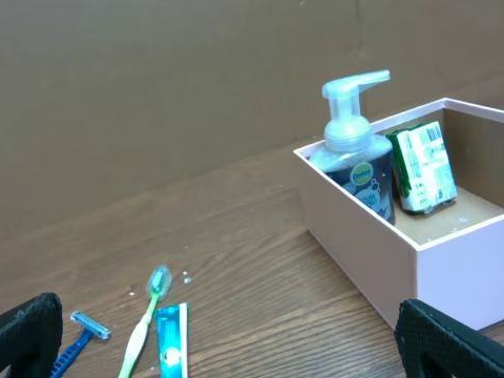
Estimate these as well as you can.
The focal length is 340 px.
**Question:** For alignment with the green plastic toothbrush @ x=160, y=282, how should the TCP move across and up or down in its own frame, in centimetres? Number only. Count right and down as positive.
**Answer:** [-7.9, 18.3]

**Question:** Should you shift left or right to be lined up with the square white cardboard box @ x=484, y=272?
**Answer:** right

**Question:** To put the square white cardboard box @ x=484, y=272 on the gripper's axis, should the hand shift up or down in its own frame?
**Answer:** down

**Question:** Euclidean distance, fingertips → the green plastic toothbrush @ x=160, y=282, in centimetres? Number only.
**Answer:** 29.6

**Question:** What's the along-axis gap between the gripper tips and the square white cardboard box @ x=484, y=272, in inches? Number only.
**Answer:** 3.9

